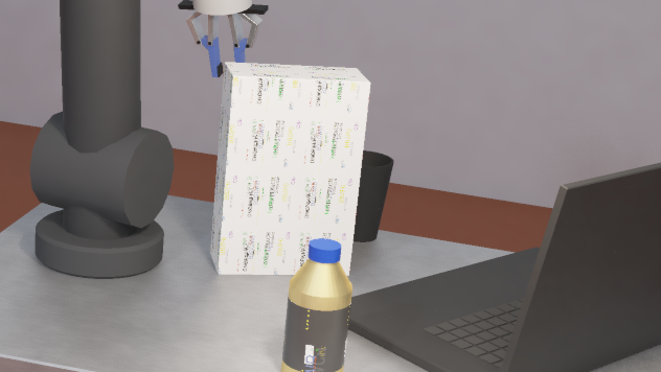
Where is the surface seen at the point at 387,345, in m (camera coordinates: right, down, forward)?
(0.057, 0.158, 1.349)

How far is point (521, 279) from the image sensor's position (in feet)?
5.054

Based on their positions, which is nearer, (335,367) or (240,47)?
(335,367)

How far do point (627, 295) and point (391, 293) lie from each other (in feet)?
0.863

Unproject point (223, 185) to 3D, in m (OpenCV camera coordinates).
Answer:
(-0.116, -0.001, 1.474)

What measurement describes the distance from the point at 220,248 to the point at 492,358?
0.337 m

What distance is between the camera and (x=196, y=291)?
144.7 centimetres

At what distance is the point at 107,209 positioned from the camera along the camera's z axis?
4.715 feet

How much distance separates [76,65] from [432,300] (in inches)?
17.60

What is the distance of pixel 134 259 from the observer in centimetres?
145.8

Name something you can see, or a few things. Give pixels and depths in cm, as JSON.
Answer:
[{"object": "bottle", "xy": [317, 319], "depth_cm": 123.4}, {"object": "laptop", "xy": [586, 281], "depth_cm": 125.6}, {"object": "box", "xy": [287, 165], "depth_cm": 147.2}]

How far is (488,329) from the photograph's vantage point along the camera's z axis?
139.5 centimetres

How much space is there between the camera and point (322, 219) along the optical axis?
59.11 inches

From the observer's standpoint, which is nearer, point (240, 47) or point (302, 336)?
point (302, 336)

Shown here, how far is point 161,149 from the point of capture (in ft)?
4.835

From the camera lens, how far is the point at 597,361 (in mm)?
1350

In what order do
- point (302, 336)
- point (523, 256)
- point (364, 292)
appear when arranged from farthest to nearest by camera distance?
point (523, 256) > point (364, 292) > point (302, 336)

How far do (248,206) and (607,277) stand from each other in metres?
0.407
